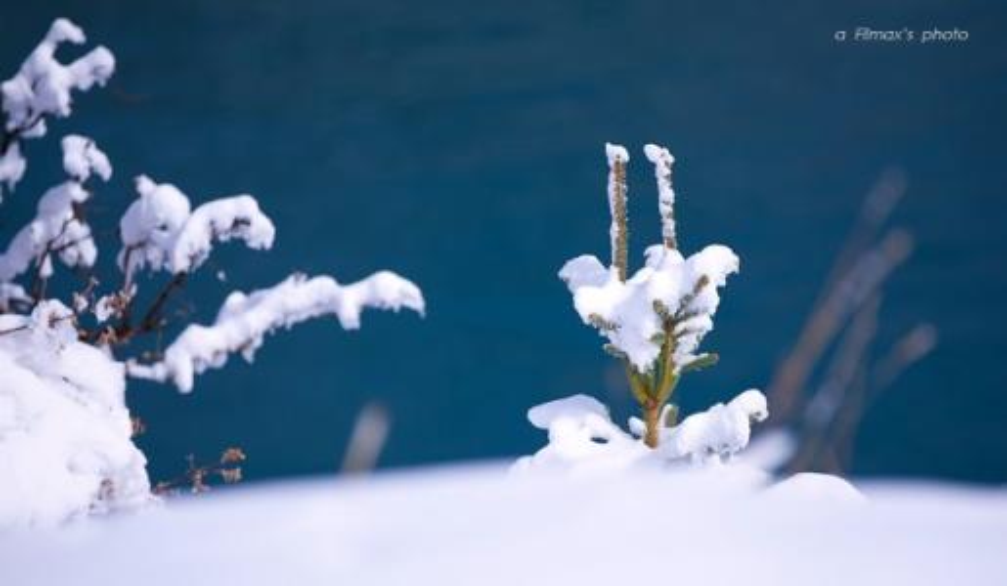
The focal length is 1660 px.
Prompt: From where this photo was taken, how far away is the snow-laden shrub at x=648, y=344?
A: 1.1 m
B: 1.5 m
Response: B

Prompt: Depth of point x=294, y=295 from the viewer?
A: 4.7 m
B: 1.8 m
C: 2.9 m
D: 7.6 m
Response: B

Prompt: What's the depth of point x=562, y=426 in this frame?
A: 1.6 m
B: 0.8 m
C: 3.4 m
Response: A

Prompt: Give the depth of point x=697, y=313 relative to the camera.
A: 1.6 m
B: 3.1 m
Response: A

